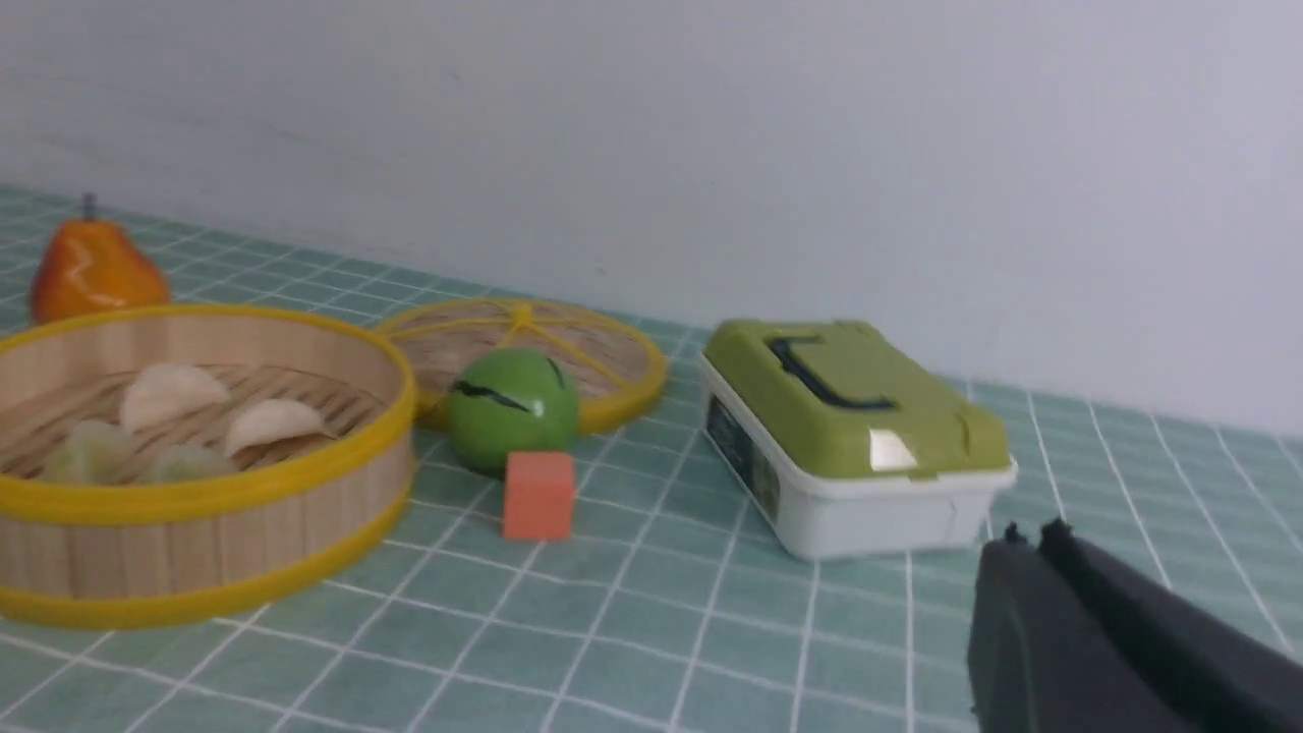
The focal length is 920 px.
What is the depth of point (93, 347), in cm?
52.0
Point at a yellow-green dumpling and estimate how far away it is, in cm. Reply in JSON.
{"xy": [83, 461], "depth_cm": 41.9}
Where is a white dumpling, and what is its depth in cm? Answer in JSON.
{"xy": [174, 390], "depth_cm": 49.7}
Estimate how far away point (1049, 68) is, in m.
0.67
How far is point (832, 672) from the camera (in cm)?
41.8
